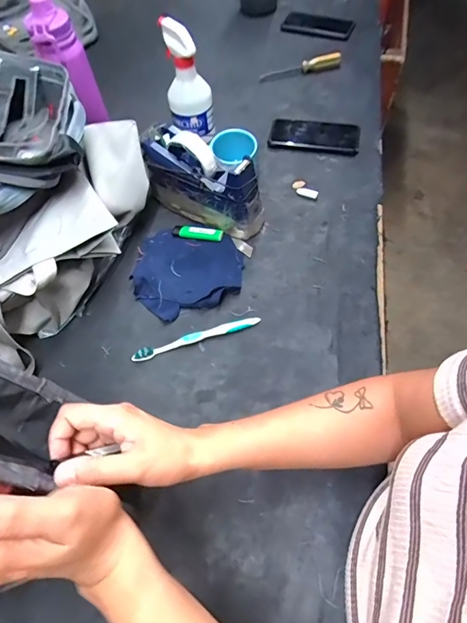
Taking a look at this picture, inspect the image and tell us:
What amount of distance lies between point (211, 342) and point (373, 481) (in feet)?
0.849

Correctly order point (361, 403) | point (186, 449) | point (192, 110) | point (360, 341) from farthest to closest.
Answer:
point (192, 110) > point (360, 341) > point (361, 403) > point (186, 449)

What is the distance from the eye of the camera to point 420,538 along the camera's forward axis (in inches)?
9.15

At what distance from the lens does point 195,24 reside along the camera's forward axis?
40.44 inches

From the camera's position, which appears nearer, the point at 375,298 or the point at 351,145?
the point at 375,298

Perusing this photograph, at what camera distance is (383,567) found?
0.845 ft

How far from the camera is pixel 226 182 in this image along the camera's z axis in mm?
537

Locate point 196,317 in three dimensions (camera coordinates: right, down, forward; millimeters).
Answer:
(-53, 8, 548)

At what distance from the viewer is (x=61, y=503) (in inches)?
8.40

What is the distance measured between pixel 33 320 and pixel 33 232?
0.396ft

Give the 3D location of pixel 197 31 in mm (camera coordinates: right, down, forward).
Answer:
(-98, -764, 1038)

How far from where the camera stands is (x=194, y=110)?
693mm

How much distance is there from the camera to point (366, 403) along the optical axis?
0.345m

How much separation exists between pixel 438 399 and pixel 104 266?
0.476 metres

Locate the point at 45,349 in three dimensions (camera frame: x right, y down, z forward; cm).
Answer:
(-26.4, 5.3, 53.3)

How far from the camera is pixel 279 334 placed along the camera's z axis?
52.3 cm

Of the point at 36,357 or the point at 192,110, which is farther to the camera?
the point at 192,110

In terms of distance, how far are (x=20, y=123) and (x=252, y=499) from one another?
56.3 cm

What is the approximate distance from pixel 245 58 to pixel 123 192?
732 mm

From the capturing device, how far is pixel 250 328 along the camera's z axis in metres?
0.530

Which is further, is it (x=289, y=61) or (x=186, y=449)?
(x=289, y=61)

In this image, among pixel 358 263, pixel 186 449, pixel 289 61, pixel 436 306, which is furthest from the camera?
pixel 436 306

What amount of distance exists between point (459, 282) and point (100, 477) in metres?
1.605
